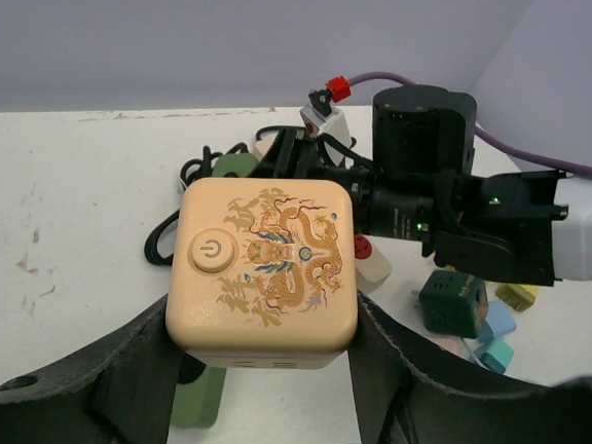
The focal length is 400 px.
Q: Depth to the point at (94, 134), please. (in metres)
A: 0.512 m
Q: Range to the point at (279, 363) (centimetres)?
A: 12.9 cm
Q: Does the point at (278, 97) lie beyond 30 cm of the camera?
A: Yes
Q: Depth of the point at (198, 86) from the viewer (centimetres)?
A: 61.8 cm
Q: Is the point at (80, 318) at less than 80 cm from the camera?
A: Yes
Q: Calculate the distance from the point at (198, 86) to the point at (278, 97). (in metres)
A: 0.140 m
